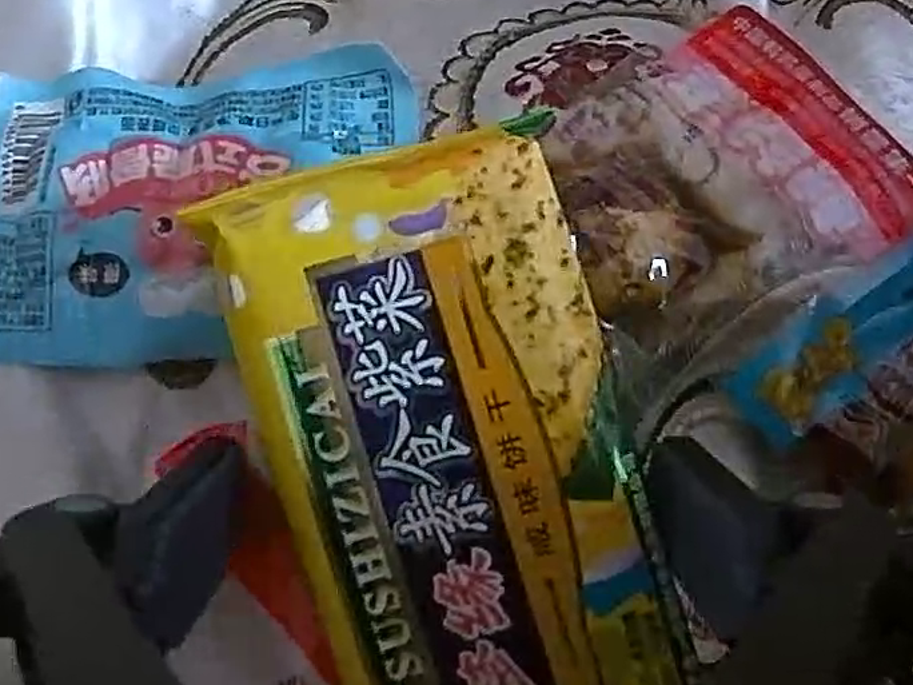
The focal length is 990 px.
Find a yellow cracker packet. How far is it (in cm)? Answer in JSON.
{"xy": [407, 301], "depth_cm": 13.5}
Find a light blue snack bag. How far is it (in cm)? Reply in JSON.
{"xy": [80, 270], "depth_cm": 17.2}
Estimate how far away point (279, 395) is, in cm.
13.3
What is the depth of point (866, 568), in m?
0.081
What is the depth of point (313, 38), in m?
0.232
